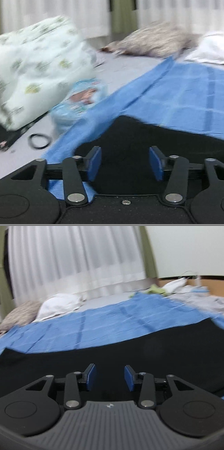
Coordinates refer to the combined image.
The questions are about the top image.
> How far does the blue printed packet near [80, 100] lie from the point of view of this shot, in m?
0.415 m.
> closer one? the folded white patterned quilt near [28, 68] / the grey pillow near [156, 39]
The folded white patterned quilt.
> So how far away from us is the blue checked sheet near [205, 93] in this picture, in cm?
48.6 cm.
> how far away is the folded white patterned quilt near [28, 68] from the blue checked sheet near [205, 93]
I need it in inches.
22.5 in.
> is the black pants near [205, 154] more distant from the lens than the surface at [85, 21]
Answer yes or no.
No.
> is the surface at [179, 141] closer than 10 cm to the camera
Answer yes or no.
No.
